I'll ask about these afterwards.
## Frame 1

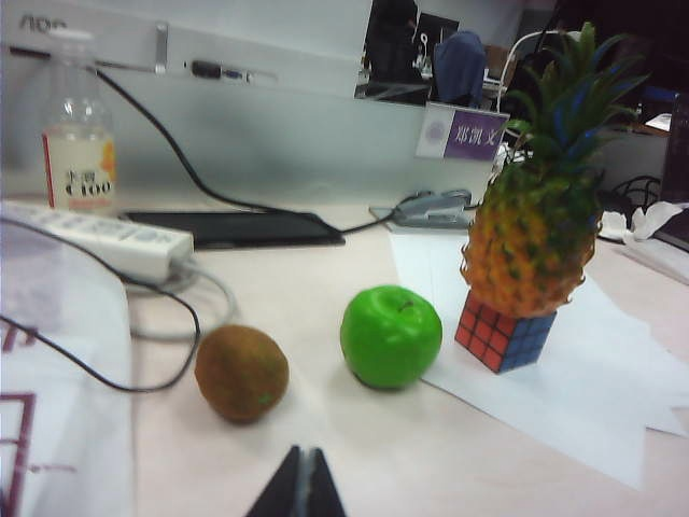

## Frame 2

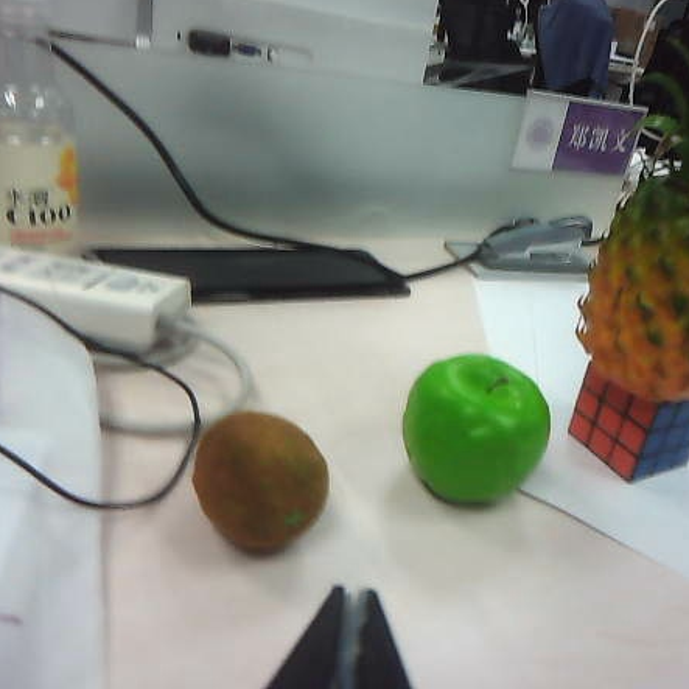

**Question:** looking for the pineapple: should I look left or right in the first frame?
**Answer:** right

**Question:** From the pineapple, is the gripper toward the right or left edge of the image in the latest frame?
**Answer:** left

